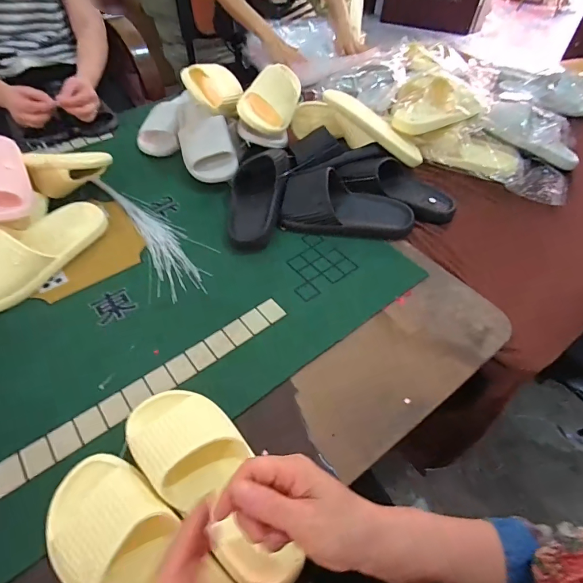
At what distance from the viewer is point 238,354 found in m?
0.52

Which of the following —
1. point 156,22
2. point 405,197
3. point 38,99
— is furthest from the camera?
point 156,22

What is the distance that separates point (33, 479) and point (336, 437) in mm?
349

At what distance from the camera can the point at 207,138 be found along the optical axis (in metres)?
0.74

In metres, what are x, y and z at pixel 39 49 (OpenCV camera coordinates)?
(-0.667, -0.641, 0.979)

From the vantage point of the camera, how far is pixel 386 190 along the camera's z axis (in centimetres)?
72.4

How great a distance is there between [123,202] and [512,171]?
2.623 feet

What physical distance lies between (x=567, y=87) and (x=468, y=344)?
97.1 cm

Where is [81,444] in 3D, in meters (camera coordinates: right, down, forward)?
(-0.251, 0.183, 0.442)

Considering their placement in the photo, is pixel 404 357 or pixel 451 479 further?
pixel 451 479

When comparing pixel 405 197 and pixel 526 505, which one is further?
pixel 526 505

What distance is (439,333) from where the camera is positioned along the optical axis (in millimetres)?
536

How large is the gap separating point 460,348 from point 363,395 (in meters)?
0.16

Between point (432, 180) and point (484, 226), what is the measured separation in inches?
5.98

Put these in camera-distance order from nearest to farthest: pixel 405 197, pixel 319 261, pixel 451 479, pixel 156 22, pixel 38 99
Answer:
1. pixel 319 261
2. pixel 405 197
3. pixel 38 99
4. pixel 451 479
5. pixel 156 22

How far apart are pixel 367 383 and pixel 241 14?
47.29 inches

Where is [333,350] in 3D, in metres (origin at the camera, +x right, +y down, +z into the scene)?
(0.059, 0.083, 0.520)

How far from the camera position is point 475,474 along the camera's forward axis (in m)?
0.91

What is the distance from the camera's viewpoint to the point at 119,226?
0.70 meters

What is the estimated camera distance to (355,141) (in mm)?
773

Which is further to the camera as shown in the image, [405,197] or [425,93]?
[425,93]

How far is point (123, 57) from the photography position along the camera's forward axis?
1.12 meters

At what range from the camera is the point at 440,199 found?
2.421ft
